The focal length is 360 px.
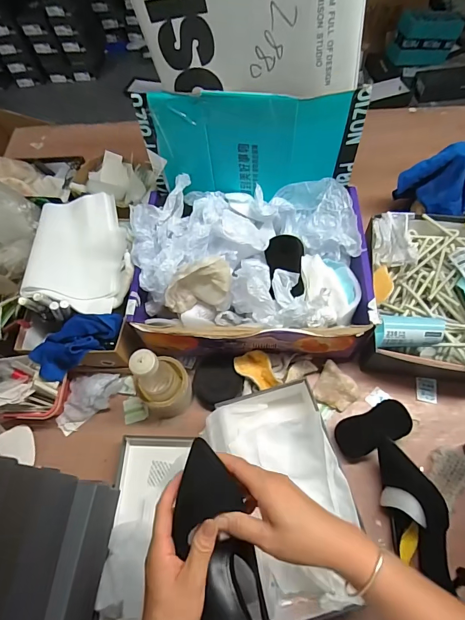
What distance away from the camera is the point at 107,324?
2.065 ft

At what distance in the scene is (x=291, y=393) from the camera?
2.135ft

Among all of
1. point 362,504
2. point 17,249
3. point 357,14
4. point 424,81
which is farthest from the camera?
point 424,81

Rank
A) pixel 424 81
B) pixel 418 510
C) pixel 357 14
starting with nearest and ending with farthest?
pixel 357 14 < pixel 418 510 < pixel 424 81

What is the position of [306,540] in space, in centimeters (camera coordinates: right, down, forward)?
(6.7, 21.0, 33.1)

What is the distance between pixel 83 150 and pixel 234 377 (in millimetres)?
871

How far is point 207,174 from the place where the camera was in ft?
2.205

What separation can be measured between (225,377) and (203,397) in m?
0.052

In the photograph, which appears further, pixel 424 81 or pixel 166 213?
pixel 424 81

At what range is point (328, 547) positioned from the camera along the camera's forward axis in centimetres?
32.7

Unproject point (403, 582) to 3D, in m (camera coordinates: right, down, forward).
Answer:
(0.149, 0.239, 0.318)

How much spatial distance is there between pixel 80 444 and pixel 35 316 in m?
0.249

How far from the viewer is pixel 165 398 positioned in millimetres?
601

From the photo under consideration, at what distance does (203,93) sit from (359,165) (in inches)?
30.20

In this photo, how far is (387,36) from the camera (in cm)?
205.8

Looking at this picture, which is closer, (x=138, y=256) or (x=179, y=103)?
(x=179, y=103)

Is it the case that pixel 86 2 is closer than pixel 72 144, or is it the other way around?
pixel 72 144

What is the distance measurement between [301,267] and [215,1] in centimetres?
38.0

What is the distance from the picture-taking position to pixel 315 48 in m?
0.468

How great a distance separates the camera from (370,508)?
1.885 ft

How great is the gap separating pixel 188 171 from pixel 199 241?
14.6 centimetres

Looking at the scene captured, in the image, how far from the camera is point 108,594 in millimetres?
498

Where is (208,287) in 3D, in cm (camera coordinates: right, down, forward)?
(-3.9, -3.6, 59.4)
